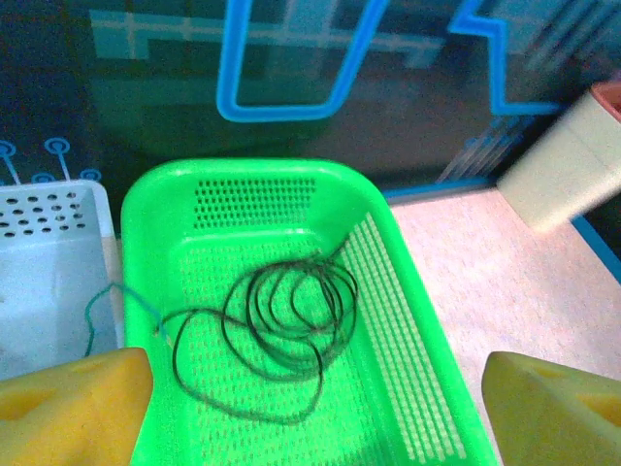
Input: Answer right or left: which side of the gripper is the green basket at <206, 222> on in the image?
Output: Left
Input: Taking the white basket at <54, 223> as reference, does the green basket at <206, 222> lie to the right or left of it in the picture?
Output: Right
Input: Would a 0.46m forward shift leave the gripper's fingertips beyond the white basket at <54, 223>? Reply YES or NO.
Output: YES
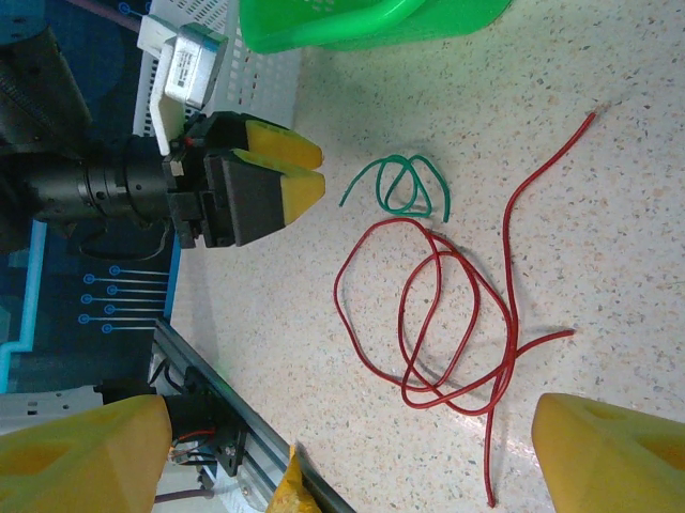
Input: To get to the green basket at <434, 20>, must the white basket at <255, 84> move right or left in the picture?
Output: Right
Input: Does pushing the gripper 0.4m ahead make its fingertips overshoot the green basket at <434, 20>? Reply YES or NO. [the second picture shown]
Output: YES
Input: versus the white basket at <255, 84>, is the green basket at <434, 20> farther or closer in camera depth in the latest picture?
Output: Closer
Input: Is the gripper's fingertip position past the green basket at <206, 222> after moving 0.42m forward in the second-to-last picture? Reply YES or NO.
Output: YES
